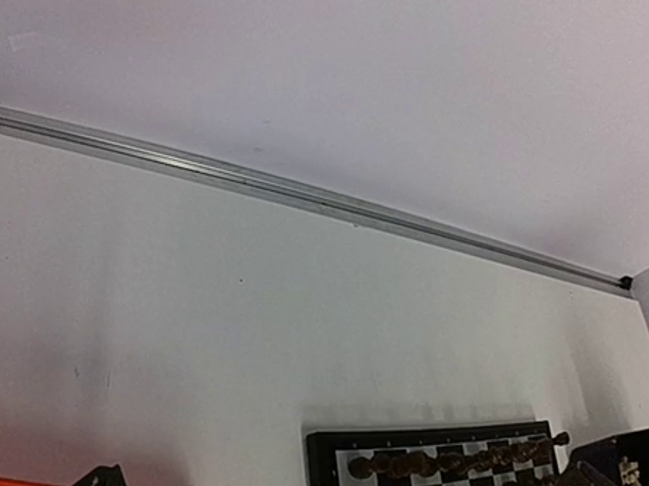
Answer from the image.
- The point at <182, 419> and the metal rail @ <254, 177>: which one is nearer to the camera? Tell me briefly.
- The point at <182, 419>, it seems.
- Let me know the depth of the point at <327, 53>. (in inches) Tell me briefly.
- Close to 14.2 in.
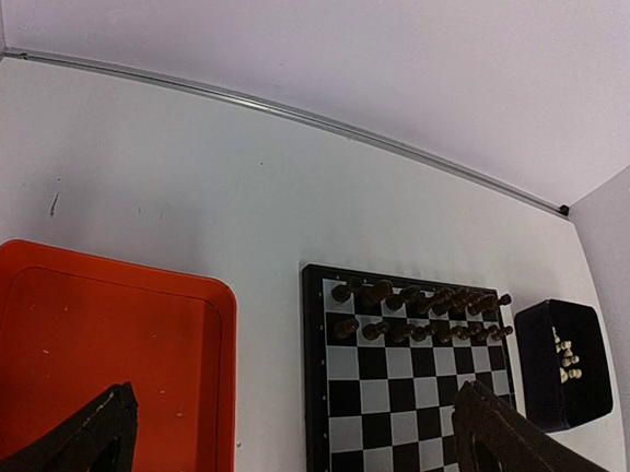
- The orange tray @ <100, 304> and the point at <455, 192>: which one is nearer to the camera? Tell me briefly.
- The orange tray @ <100, 304>, it seems.
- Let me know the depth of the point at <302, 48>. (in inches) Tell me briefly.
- Close to 16.1 in.
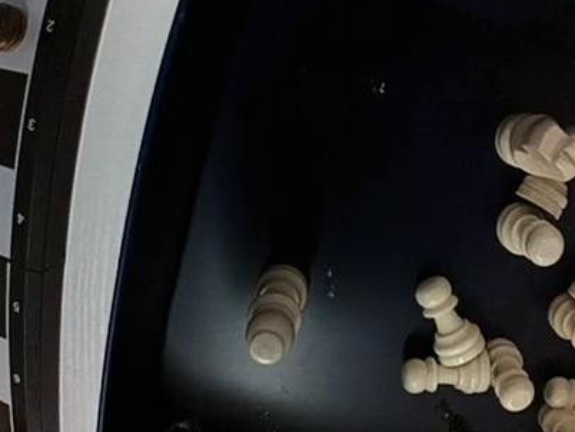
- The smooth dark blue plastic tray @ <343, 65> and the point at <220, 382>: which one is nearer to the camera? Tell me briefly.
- The smooth dark blue plastic tray @ <343, 65>, it seems.
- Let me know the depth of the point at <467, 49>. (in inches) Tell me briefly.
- Close to 5.4 in.
